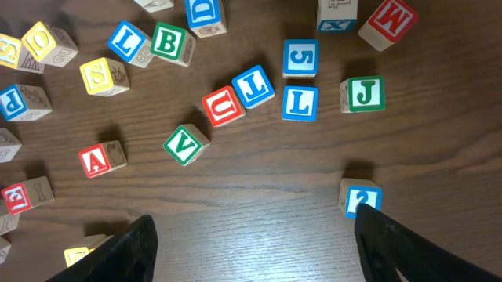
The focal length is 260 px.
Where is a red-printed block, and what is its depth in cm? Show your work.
Position in the image: (222, 104)
Opposite edges: (208, 114), (238, 99)
Size in the image = sqrt((238 - 208)**2 + (114 - 99)**2) = 34 px
Actual size ~ 3.2 cm
Depth = focal length * actual size / size in the image = 260 * 3.2 / 34 = 24.5 cm
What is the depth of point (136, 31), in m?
0.239
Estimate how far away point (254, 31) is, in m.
0.255
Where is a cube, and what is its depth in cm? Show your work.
Position in the image: (103, 74)
Opposite edges: (85, 84), (124, 70)
Size in the image = sqrt((124 - 85)**2 + (84 - 70)**2) = 41 px
Actual size ~ 4.0 cm
Depth = focal length * actual size / size in the image = 260 * 4.0 / 41 = 25.4 cm
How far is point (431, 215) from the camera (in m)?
0.249
